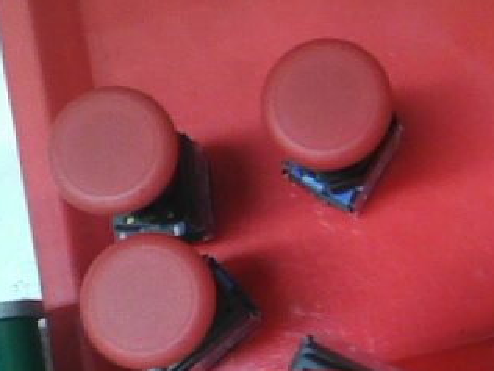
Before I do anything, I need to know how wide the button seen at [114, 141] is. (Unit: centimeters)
roughly 3.7 cm
